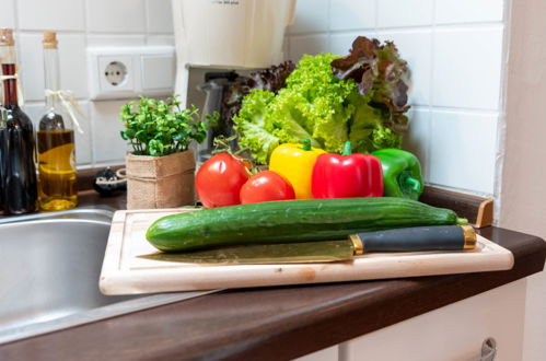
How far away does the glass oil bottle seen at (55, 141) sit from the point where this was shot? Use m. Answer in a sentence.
The glass oil bottle seen at (55, 141) sits 1.15 m from the camera.
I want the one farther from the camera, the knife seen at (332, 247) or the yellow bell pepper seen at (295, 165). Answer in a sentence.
Ranking the knife seen at (332, 247) and the yellow bell pepper seen at (295, 165) by depth, the farther comes out as the yellow bell pepper.
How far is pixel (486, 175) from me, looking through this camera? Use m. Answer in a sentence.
Relative to the camera, pixel (486, 175) sits at a depth of 1.12 m.
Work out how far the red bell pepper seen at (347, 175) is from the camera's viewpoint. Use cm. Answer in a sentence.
The depth of the red bell pepper seen at (347, 175) is 105 cm.
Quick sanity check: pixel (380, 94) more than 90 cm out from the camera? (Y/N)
Y.
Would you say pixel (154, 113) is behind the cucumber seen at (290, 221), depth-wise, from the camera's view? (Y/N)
Y.
